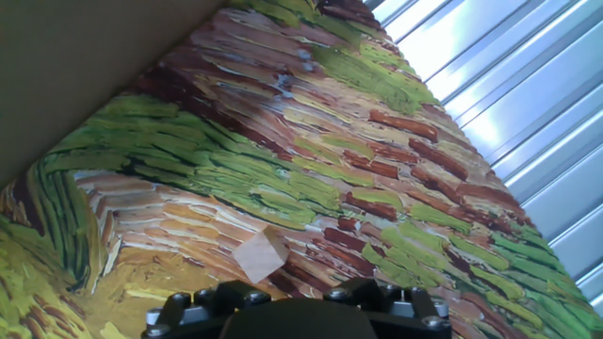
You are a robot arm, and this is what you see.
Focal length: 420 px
Input: What is the distance between the camera and the spot at pixel (334,209)? Roughly is fine.
Output: Approximately 35 cm.
Input: 23 cm — is the spot at pixel (220,102) closer than that to the camera?
Output: Nope.
Input: From the camera, how far is the spot at pixel (273,22)? Roughly is fine.
Output: Approximately 35 cm.
